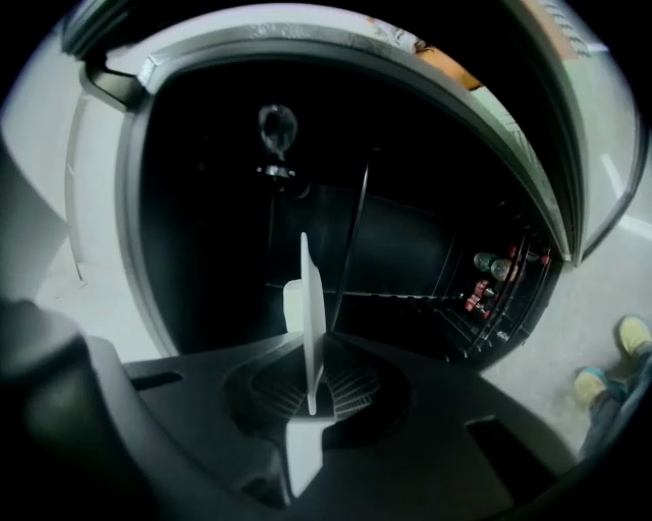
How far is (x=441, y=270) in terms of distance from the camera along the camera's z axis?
0.487m

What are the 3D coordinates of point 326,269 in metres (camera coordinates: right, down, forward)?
(0.001, 0.033, 0.433)

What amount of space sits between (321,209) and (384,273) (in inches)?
10.66

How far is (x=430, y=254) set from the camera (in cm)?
46.0

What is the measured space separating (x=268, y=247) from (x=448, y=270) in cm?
62.9

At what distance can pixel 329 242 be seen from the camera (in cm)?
41.1

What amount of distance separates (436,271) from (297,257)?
1.582 feet

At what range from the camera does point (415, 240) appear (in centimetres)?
43.6

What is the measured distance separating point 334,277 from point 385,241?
180 millimetres

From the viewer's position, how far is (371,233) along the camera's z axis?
0.414 meters

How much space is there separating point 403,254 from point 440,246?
0.153m

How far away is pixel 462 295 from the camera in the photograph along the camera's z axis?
535mm

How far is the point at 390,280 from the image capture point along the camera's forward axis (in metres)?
0.471

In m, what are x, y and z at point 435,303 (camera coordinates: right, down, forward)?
(0.409, 0.173, 0.493)

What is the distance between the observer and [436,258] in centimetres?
46.9

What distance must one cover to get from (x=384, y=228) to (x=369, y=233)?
48mm

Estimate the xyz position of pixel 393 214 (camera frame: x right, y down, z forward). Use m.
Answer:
(0.189, -0.122, 0.403)

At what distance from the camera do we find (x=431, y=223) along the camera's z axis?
0.424 m
